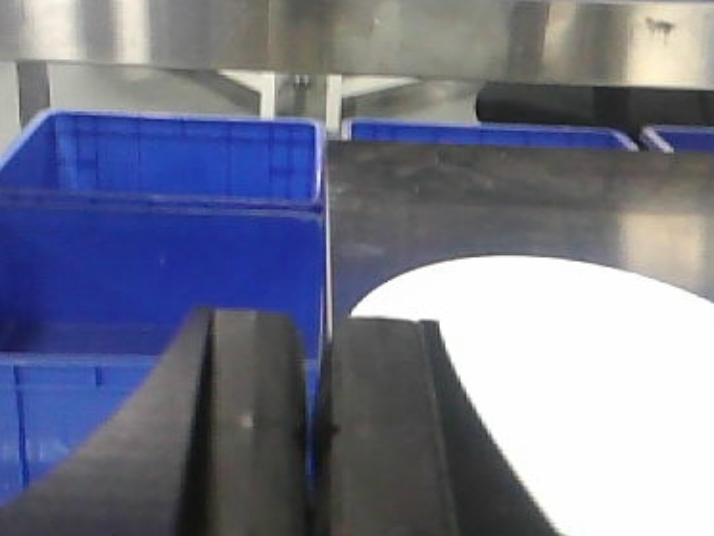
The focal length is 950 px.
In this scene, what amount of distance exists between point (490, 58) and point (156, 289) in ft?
2.132

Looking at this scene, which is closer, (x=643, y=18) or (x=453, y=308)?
(x=453, y=308)

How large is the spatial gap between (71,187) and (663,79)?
1.018 meters

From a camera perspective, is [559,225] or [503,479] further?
[559,225]

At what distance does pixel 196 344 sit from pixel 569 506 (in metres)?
0.233

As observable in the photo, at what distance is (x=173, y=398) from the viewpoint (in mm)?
95

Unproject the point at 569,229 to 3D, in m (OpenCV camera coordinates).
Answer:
(0.119, -0.022, 0.546)

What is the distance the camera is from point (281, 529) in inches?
3.35

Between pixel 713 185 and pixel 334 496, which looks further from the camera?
pixel 713 185

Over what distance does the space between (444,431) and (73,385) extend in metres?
0.810

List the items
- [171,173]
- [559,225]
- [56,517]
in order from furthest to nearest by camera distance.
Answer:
[171,173] → [559,225] → [56,517]

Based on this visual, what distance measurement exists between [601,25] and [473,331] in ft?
1.017

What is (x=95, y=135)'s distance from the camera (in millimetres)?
1417

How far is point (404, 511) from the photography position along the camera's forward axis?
82mm

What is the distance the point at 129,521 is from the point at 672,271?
1.536 ft

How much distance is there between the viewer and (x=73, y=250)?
1141mm

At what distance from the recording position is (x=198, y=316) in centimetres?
11.4

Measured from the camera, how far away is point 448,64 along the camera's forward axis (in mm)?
640

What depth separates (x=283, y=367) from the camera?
0.107m

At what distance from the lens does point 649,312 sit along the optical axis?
0.425 meters

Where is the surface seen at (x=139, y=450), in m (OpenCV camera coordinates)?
(-0.019, 0.016, 0.085)

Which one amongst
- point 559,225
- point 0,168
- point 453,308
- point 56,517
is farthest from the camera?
point 0,168

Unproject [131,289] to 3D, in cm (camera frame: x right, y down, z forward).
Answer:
(-27.9, 2.7, 116.7)
